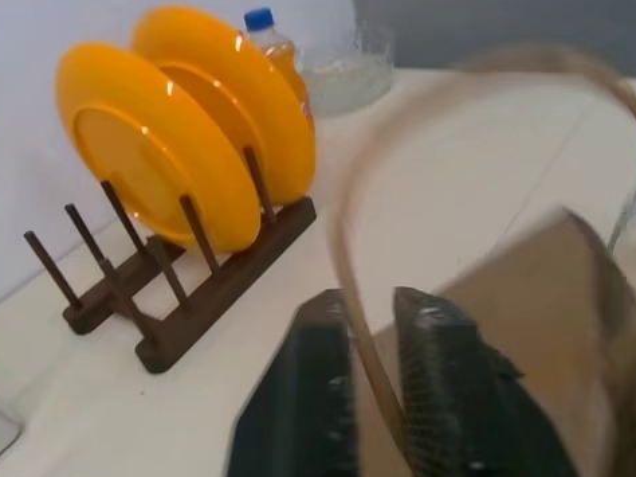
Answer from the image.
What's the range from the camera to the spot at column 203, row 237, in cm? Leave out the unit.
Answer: 40.3
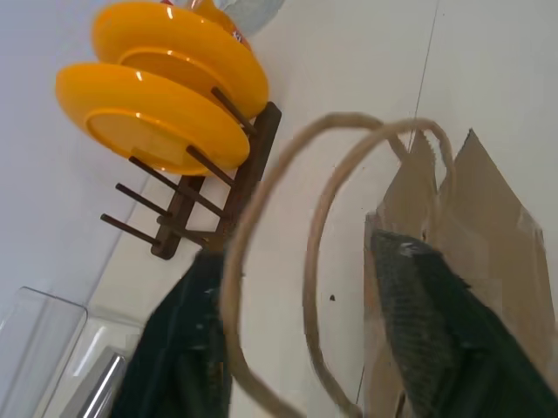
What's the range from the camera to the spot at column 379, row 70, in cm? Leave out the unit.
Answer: 36.9
